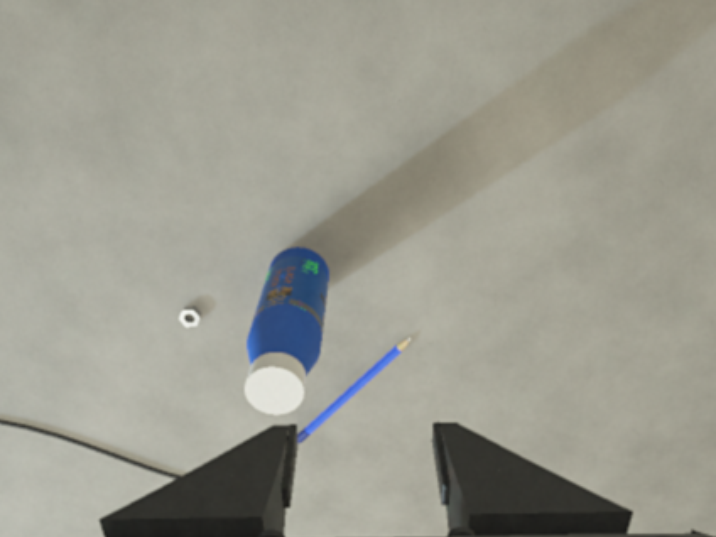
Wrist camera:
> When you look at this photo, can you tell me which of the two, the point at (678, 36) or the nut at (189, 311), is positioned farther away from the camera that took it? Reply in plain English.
Comparing the nut at (189, 311) and the point at (678, 36), the more distant object is the nut at (189, 311).
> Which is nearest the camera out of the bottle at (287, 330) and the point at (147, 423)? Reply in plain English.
Of the two, the bottle at (287, 330) and the point at (147, 423), the one nearest the camera is the bottle at (287, 330).
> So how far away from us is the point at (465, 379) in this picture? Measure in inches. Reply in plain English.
Along the camera's viewing axis, the point at (465, 379) is 18.4 inches out.
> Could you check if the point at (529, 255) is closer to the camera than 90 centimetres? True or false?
true
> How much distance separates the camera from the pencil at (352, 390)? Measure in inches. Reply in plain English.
From the viewpoint of this photo, the pencil at (352, 390) is 18.3 inches away.
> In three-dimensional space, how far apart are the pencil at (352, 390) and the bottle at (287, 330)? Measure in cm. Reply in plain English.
Going straight from the pencil at (352, 390) to the bottle at (287, 330) covers 15.0 centimetres.
